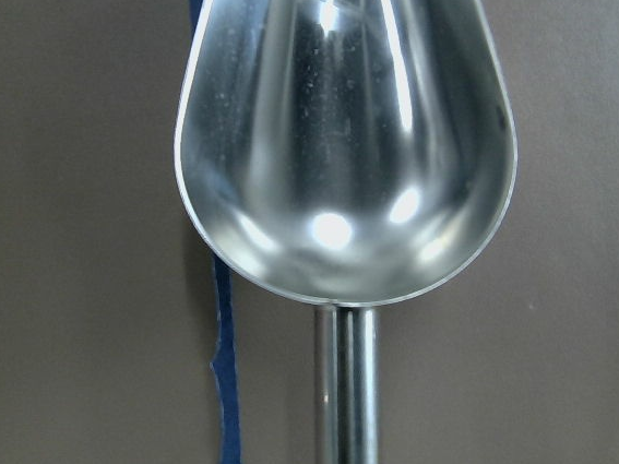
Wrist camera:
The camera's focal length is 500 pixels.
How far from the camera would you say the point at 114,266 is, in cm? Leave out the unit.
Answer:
19
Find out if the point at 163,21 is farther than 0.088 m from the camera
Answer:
Yep
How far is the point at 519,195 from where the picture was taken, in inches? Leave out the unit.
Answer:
8
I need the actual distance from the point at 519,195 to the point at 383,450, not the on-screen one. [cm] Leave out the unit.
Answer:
11
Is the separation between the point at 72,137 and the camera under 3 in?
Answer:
Nope
